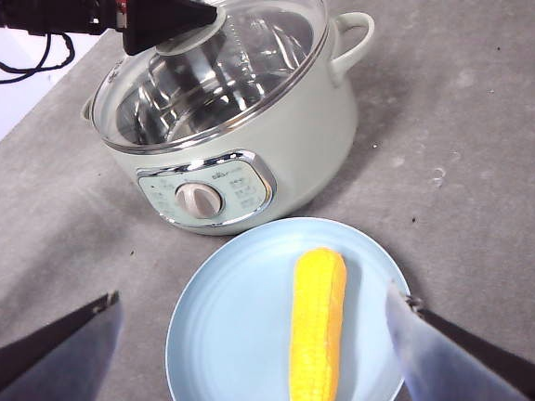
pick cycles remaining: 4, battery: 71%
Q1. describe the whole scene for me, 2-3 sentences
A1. A pale electric cooker with a clear lid and a front dial sits on a grey surface. In front of it is a light blue plate holding a yellow corn cob. Blurry gripper fingers show at the lower left and right, and a black device with a cable is by the lid at the top left.

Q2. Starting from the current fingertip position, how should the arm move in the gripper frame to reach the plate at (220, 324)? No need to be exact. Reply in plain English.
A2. 3 centimetres to the left, 15 centimetres down and 20 centimetres forward to get there.

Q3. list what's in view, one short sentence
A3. An electric cooker with a glass lid, a plate with corn on it, a black robot arm part at the top left, and the gripper's fingers on a grey surface.

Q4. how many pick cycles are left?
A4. 4 pick cycles

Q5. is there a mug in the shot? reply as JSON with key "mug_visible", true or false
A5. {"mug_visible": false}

